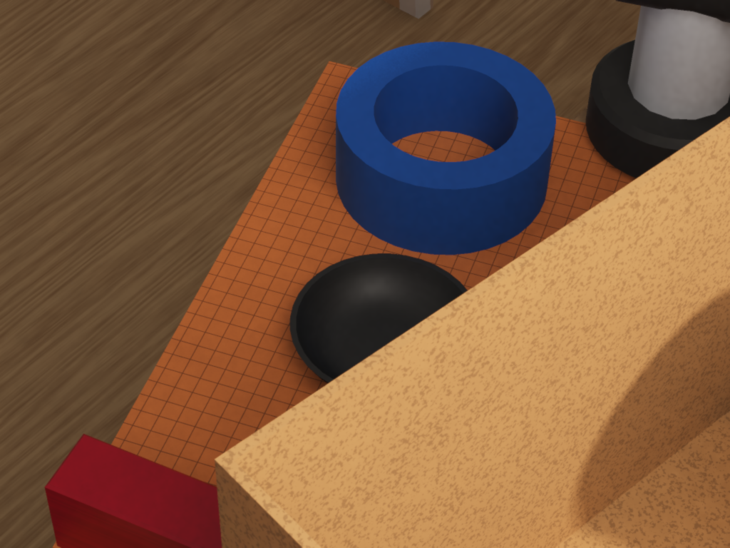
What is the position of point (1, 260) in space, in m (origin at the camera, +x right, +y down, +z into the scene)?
(-0.438, -0.016, 2.021)

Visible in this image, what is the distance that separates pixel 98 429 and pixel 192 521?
3.829ft

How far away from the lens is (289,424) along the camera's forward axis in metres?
0.528

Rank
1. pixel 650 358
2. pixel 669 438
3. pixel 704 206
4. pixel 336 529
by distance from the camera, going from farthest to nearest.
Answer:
pixel 669 438, pixel 650 358, pixel 704 206, pixel 336 529

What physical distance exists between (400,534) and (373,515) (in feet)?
0.096

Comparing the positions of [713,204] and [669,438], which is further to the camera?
[669,438]

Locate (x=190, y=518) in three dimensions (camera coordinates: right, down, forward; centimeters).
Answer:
(-7.3, 10.3, 70.8)

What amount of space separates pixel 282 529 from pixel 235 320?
1.153 feet

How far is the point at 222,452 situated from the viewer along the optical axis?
0.791 meters

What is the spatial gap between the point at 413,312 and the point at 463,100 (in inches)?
5.62

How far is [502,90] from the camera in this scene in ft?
2.955

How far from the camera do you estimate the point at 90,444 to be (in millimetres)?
733

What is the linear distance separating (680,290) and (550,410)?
0.075 meters

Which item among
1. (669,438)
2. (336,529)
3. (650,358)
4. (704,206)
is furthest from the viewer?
(669,438)

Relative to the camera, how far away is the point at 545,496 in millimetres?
712

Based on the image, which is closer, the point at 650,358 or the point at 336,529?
the point at 336,529

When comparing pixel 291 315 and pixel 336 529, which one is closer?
pixel 336 529

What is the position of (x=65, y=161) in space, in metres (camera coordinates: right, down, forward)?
(-0.382, -0.143, 2.139)

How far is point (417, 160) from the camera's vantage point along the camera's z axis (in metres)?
0.858

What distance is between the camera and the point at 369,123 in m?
0.877

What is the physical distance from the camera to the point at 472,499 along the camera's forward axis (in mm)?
660

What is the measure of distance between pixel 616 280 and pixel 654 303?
0.143 feet

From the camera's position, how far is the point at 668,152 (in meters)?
0.894
